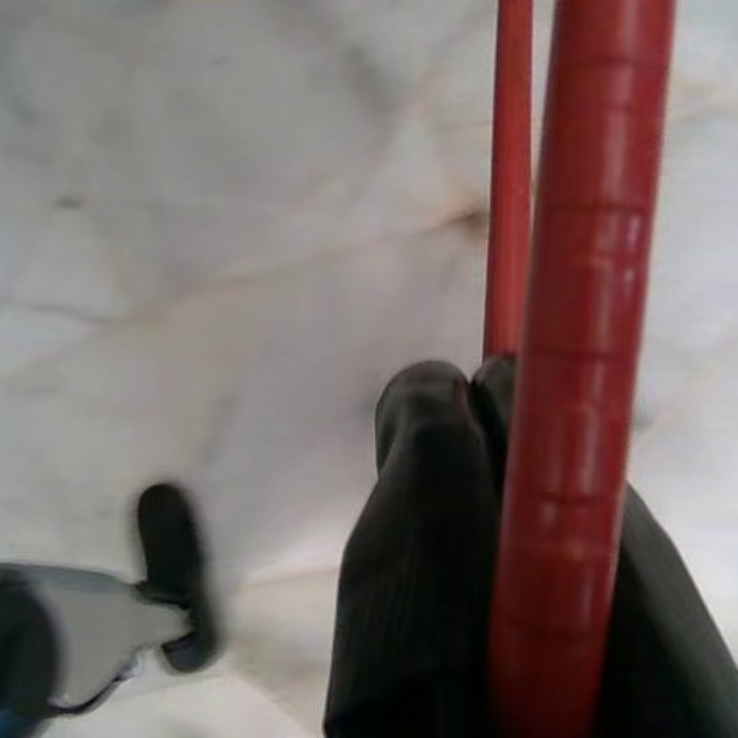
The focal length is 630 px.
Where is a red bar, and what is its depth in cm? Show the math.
Location: (612, 45)
Edges: (518, 361), (636, 373)
Size in the image = sqrt((636 - 518)^2 + (373 - 361)^2) = 119 px
True size: about 1.2 cm
Distance from the camera = focal length * true size / size in the image = 630 * 1.2 / 119 = 6.4 cm
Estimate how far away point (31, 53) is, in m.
0.848
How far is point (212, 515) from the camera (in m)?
0.628
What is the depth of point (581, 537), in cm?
5.9
